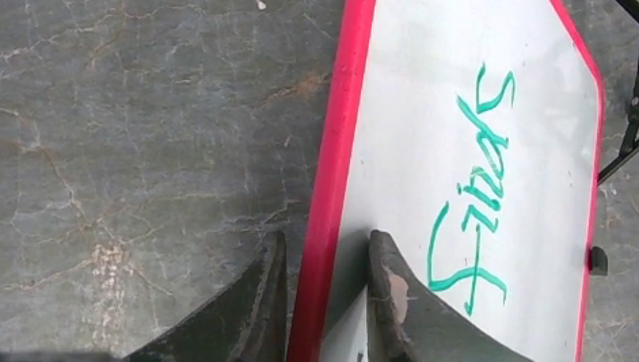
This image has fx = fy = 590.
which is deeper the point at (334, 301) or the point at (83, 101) The point at (83, 101).
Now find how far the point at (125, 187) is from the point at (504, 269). 20.4 cm.
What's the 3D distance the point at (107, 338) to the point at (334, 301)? 25.1 cm.
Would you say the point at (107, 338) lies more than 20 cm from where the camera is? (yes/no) Yes.
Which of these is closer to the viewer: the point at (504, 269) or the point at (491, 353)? The point at (491, 353).
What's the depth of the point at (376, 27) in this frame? 14.7 cm.
